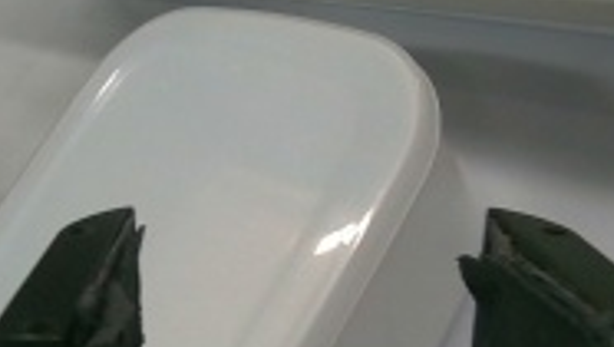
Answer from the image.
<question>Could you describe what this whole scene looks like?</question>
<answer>A smooth, glossy white object with rounded corners lies at an angle on a pale grey surface, with bright glints of light along its edges. Two dark, rough-edged gripper fingers reach in from the bottom left and bottom right. The picture is somewhat blurry, with darker shadow across the surface at the upper right.</answer>
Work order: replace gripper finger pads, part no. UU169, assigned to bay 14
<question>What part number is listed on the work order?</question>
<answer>The part number listed is UU169.</answer>
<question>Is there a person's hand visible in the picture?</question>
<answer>No, there isn't.</answer>
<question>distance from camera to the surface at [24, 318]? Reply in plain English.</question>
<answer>It's about 0.069 metres away.</answer>
